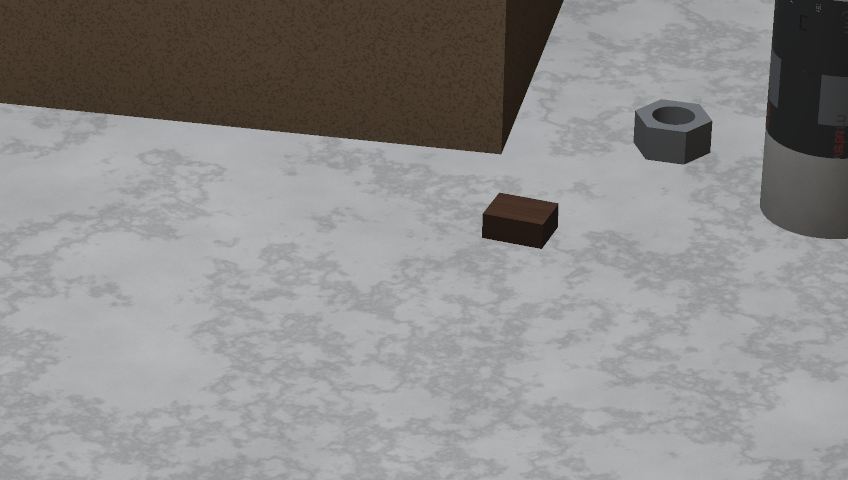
> does the camera sit more than 100 cm from the nut seen at x=672, y=131
Return JSON.
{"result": true}
> Range to the block seen at x=520, y=220, in centimeters? Round it. Return JSON.
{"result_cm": 136}
> Measure the block seen at x=520, y=220 to the nut seen at x=672, y=131, straight line. Measure in centimeters. Round it. Return JSON.
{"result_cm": 11}
> distance from the spot at x=539, y=233 to the spot at x=546, y=284, in centimeters? Round it. Return JSON.
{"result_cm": 3}
> is the camera less than 70 cm away from the spot at x=210, y=176
Return JSON.
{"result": false}
> What is the direct line distance between the spot at x=787, y=37 and the spot at x=99, y=83, in centimeters? Round it. Return JSON.
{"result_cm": 34}
> The spot at x=787, y=37 is how far from the camera, in centimeters? Round it. Return JSON.
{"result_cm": 135}
